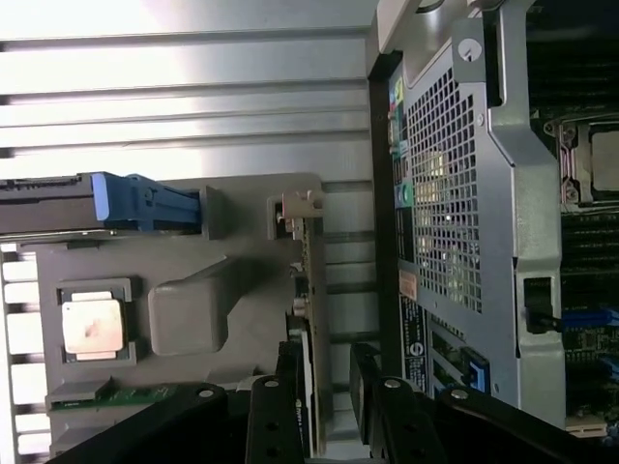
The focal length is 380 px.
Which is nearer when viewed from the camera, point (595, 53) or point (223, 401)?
point (223, 401)

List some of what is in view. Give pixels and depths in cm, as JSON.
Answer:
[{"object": "gpu", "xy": [311, 281], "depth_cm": 21.3}]

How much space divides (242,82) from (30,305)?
241 mm

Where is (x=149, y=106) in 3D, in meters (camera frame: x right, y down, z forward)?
(-0.123, -0.100, 0.292)

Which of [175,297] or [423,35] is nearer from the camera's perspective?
[175,297]

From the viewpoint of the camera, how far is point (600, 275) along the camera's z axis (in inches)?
11.22

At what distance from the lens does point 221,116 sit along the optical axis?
29.3cm

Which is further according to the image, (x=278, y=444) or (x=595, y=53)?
(x=595, y=53)

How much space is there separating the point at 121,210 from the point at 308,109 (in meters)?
0.19

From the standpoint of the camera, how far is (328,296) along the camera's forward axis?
0.30 m

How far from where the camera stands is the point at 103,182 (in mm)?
129

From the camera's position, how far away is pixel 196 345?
151 millimetres

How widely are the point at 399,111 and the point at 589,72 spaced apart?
0.503 feet

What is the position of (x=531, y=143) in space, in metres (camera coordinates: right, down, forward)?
(0.081, -0.034, 0.137)

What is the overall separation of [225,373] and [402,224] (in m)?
0.17

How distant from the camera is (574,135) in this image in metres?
0.28

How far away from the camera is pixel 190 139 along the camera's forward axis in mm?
293

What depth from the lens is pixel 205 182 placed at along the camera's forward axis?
288 mm
